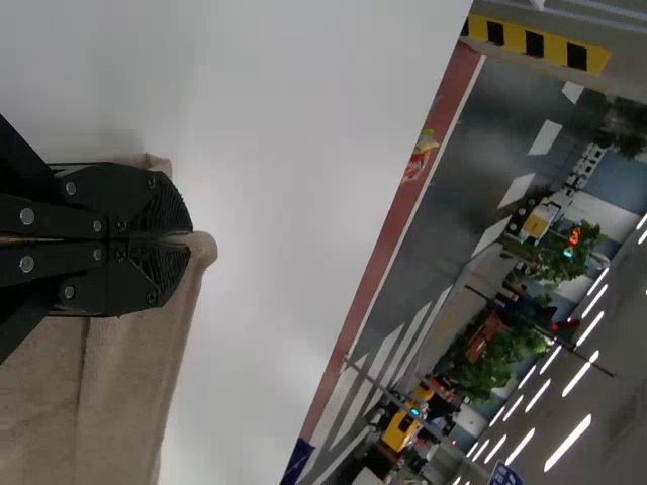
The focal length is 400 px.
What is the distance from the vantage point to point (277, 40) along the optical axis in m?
0.294

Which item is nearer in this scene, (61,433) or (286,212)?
(61,433)

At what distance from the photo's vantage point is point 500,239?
27.395ft

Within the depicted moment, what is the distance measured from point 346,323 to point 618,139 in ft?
42.796

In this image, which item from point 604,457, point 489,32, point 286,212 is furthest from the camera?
point 604,457

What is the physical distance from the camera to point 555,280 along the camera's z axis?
27.786 feet

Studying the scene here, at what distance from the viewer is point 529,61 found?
209.8 cm

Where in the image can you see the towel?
(132, 375)

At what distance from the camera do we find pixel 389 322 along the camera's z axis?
462.6 cm

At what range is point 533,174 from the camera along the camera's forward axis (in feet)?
24.332

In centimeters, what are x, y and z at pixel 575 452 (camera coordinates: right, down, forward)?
(361.1, 305.6, 560.9)

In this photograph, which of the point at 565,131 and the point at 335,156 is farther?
the point at 565,131

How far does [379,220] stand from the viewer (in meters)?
0.610

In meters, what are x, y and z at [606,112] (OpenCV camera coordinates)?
(8.432, -3.757, 11.692)

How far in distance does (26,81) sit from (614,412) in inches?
273.69

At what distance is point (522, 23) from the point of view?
1.799m

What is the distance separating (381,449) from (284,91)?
34.476ft

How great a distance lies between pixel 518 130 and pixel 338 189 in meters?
4.998
